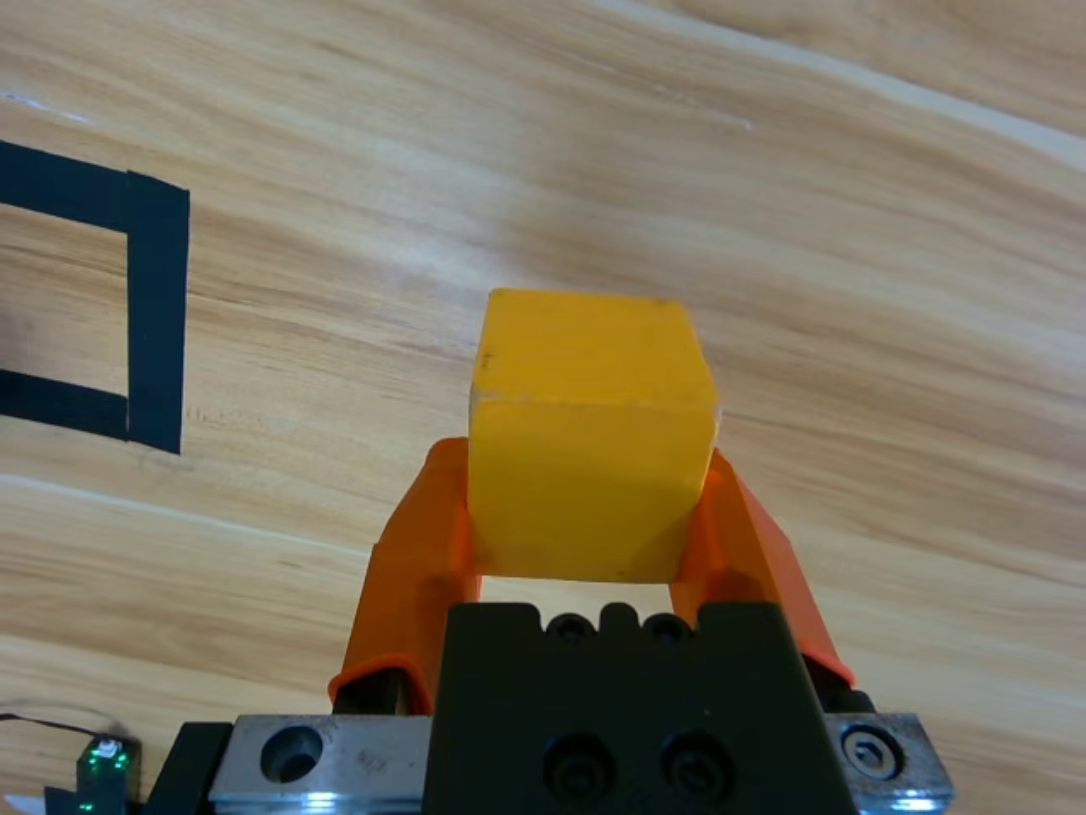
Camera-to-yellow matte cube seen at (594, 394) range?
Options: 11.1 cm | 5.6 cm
11.1 cm
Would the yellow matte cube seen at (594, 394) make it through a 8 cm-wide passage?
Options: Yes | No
Yes
